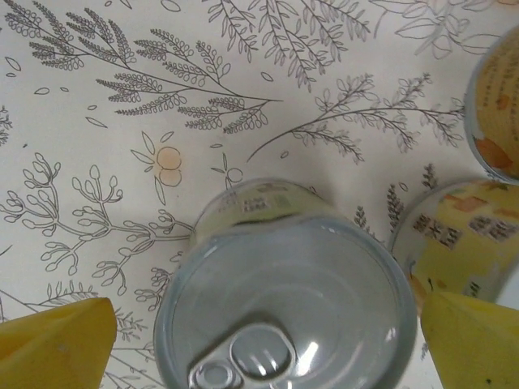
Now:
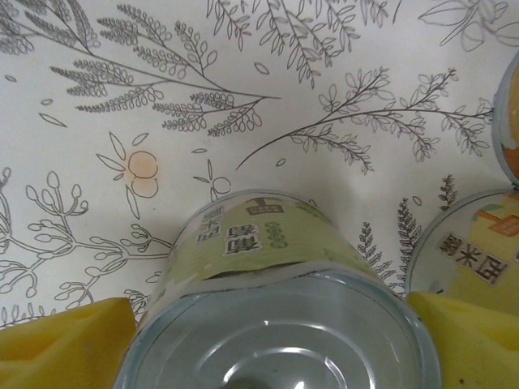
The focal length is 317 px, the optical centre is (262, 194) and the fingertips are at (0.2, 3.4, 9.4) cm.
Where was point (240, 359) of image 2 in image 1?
[256, 295]
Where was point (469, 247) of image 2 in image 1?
[435, 223]
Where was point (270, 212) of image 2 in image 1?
[276, 190]
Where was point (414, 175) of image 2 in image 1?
[400, 164]
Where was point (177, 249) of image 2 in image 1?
[198, 225]
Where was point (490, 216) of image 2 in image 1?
[454, 198]
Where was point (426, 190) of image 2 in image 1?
[411, 177]
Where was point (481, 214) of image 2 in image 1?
[447, 197]
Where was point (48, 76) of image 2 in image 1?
[94, 87]
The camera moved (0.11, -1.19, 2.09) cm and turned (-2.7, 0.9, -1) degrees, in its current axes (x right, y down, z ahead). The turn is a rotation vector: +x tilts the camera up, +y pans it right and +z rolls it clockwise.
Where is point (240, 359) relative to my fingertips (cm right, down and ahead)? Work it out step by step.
In image 1: (256, 295)
Lens distortion: small
Corrected for the turn = (256, 295) rotated by (2.7, -0.9, 1) degrees = (250, 279)
Shift in y = 279 - 359 = -80 px
Pixels from centre = 279 - 194 = 85 px
Depth = (focal length * move down - pixels from centre * move ahead) / shift = (317 * (-1.19) - 85 * 2.09) / (-80) = (-377.23 - 177.65) / (-80) = -554.88 / (-80) = 6.9 cm
Right of the camera = (x - centre x) * depth / focal length = (240 - 262) * 6.9 / 317 = -0.5 cm
Down from the camera = (y - centre y) * depth / focal length = (359 - 194) * 6.9 / 317 = 3.6 cm
From the fingertips = (right, down, depth) - fingertips = (-0.5, 3.6, 6.9) - (0.2, 3.4, 9.4) = (-0.7, 0.2, -2.5) cm
Would closing now pinch that exact spot? yes
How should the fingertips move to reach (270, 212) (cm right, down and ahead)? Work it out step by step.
In image 1: (276, 190)
Lens distortion: small
Corrected for the turn = (276, 190) rotated by (2.7, -0.9, 1) degrees = (271, 175)
Shift in y = 175 - 212 = -37 px
Pixels from centre = 175 - 194 = -19 px
Depth = (focal length * move down - pixels from centre * move ahead) / shift = (317 * (-1.19) - (-19) * 2.09) / (-37) = (-377.23 - (-39.71)) / (-37) = -337.52 / (-37) = 9.1 cm
Right of the camera = (x - centre x) * depth / focal length = (270 - 262) * 9.1 / 317 = 0.2 cm
Down from the camera = (y - centre y) * depth / focal length = (212 - 194) * 9.1 / 317 = 0.5 cm
From the fingertips = (right, down, depth) - fingertips = (0.2, 0.5, 9.1) - (0.2, 3.4, 9.4) = (0.0, -2.9, -0.3) cm
Would closing now pinch that exact spot? no
